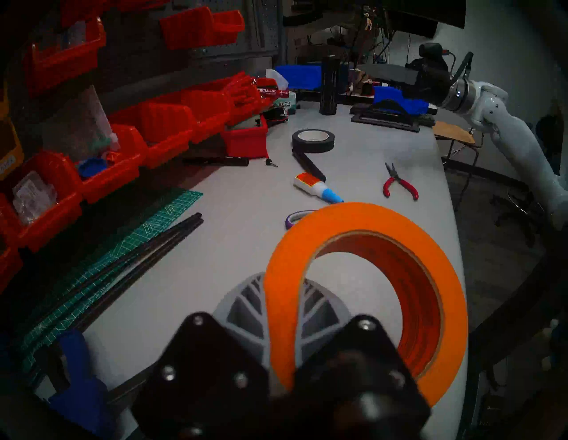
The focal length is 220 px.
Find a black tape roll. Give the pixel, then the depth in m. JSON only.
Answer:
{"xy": [313, 140], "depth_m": 0.569}

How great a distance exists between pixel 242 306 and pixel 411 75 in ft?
1.40

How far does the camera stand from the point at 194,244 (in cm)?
31.0

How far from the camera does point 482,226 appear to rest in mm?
1633

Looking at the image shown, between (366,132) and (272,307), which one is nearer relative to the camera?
(272,307)

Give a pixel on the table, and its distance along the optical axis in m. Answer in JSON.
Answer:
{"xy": [240, 195], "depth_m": 0.401}

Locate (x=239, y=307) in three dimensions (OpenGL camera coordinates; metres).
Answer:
(-0.019, -0.038, -0.092)

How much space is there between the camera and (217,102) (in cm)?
41.8

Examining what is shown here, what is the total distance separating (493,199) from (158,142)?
2826 millimetres

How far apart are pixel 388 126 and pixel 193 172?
2.067ft

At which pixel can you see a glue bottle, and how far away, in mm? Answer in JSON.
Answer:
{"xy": [316, 187], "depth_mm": 380}

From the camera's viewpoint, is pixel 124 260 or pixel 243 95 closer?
pixel 124 260

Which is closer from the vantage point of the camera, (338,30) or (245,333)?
(245,333)

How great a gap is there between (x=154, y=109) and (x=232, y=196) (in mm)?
216

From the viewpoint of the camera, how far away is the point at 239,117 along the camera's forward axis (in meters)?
0.46

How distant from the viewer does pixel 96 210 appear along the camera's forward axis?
38.3 cm

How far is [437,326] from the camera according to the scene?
0.10 metres

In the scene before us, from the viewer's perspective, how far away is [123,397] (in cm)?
14.5

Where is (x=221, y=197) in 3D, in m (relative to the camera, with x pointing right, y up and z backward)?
(-0.116, 0.044, -0.399)

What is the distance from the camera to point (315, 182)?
386mm
